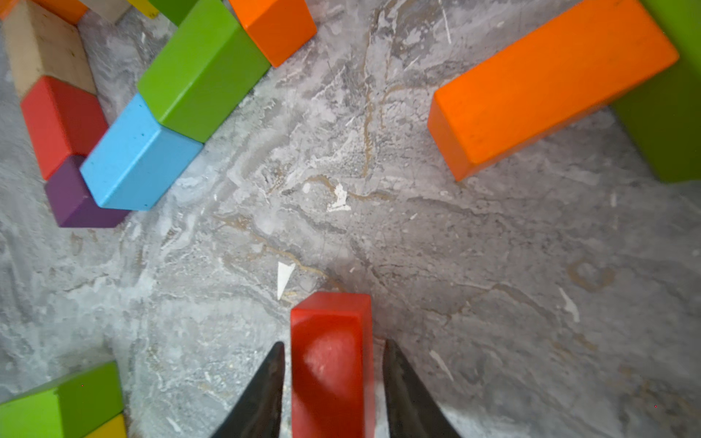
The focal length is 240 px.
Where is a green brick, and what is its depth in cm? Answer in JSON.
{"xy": [210, 64], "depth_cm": 11.7}
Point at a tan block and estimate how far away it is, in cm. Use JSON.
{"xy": [54, 37], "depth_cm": 16.8}
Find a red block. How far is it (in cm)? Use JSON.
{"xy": [66, 125], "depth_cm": 14.8}
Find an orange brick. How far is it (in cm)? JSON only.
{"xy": [602, 47], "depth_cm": 7.4}
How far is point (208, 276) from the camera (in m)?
0.145
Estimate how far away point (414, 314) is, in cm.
11.3
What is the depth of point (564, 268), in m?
0.098
